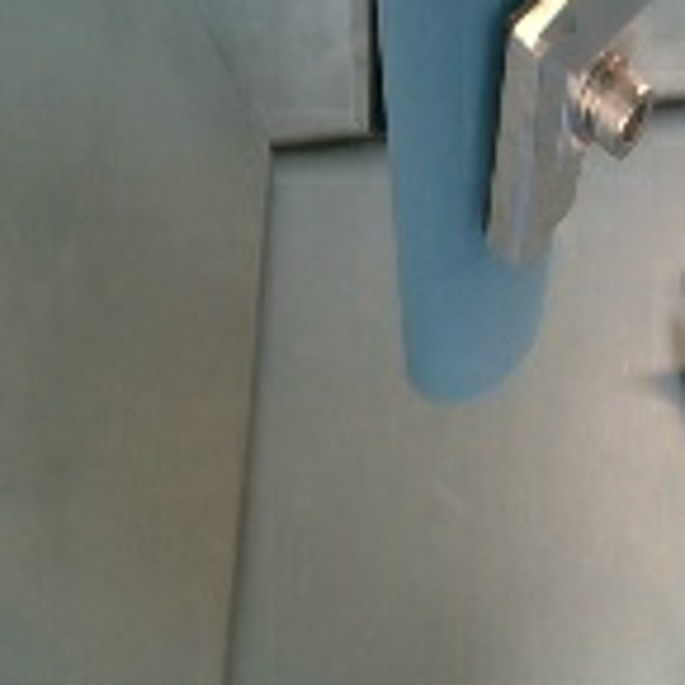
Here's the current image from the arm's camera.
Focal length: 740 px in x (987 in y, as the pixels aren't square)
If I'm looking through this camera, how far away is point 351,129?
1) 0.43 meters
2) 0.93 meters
1) 0.43 meters
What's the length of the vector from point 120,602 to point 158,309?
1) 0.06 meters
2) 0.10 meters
2) 0.10 meters
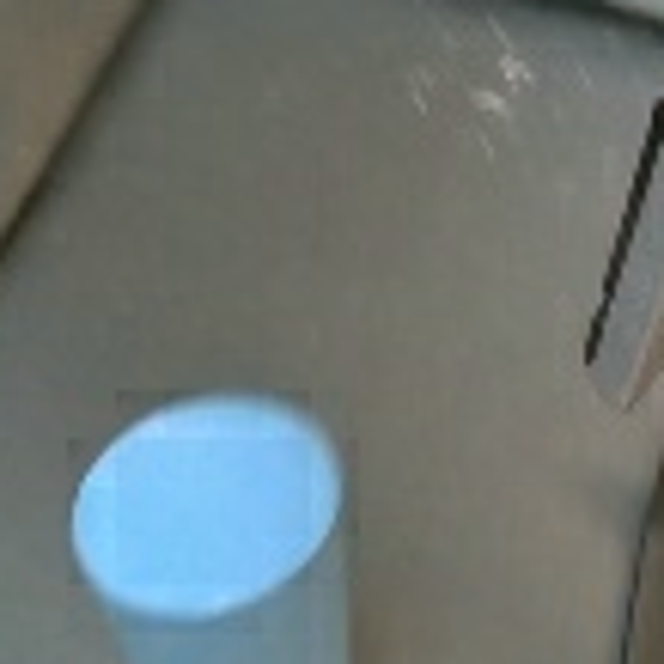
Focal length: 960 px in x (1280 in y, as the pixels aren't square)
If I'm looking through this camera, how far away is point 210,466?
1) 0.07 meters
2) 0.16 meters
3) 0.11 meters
2) 0.16 meters
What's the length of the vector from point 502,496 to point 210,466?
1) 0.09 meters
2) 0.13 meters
2) 0.13 meters
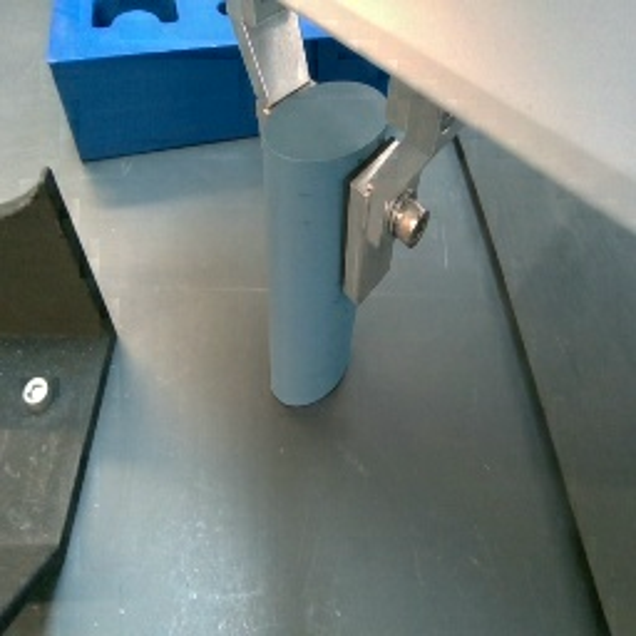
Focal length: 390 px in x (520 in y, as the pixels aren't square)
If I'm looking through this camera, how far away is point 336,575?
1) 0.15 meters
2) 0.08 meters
1) 0.15 meters
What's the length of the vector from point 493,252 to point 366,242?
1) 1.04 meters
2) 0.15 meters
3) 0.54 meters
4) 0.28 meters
2) 0.15 meters
